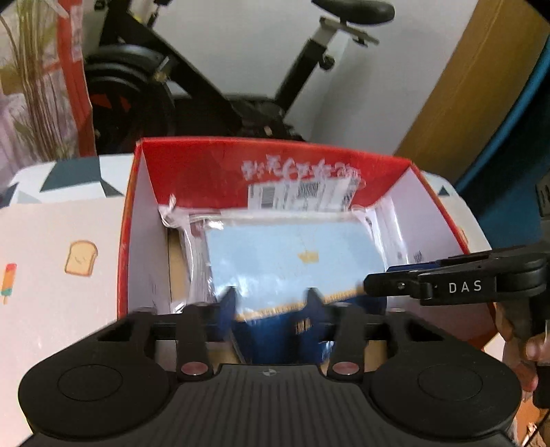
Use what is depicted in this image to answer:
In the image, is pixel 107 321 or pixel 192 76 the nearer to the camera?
pixel 107 321

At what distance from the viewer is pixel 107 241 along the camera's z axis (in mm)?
250

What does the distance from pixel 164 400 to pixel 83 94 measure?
698 mm

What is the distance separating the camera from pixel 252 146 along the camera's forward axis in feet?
0.706

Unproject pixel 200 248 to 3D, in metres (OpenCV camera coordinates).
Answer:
(-0.059, 0.014, 0.212)

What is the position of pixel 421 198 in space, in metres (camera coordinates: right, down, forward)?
(0.179, -0.040, 0.264)

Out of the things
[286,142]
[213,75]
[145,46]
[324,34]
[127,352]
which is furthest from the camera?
[213,75]

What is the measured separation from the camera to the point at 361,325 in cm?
8.3

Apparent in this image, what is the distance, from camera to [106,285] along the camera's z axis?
221 mm

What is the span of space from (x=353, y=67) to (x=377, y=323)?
41.32 inches

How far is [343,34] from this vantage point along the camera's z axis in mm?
799

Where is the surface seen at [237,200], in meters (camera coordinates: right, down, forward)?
(-0.033, -0.033, 0.259)

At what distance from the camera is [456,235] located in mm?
220

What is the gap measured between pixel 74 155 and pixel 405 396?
69.3cm

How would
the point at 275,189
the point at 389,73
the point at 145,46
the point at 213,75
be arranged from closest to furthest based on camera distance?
the point at 275,189 → the point at 145,46 → the point at 389,73 → the point at 213,75

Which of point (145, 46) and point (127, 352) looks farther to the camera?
point (145, 46)

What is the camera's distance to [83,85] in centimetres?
42.9

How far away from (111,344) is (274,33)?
1.059m

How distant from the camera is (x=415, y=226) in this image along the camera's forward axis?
27.0cm

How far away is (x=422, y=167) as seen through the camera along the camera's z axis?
654 millimetres

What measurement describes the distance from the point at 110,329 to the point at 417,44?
0.879 m

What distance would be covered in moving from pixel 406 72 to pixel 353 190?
607 mm
